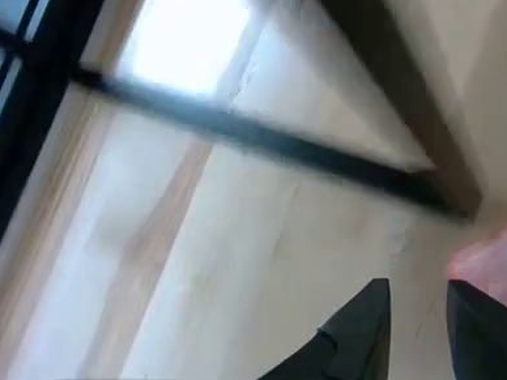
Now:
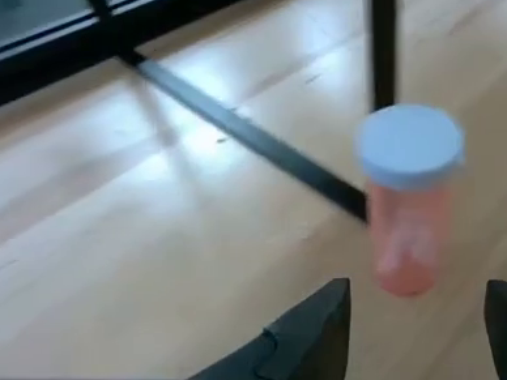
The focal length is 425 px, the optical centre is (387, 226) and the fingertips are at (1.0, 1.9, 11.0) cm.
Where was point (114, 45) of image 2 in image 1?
[60, 67]
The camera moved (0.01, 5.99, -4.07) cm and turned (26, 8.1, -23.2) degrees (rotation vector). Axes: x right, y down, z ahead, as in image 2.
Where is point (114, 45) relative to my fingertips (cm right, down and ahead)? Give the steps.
Match in image 1: (60, 67)
Lens distortion: small
Corrected for the turn = (60, 67) rotated by (-26, -8.1, 23.2) degrees = (59, 133)
Shift in y = 133 - 45 = 88 px
Pixels from centre = 133 - 226 = -93 px
Depth = (focal length × move down - pixels from centre × move ahead) / shift = (425 × 5.99 - (-93) × (-4.07)) / 88 = (2545.75 - 378.51) / 88 = 2167.24 / 88 = 24.6 cm
Right of the camera ≈ -16.0 cm
Down from the camera ≈ -10.7 cm
Offset = (right, down, depth) - fingertips = (-16.0, -10.7, 24.6) - (1.0, 1.9, 11.0) = (-17.0, -12.6, 13.6) cm
Between the fingers? no
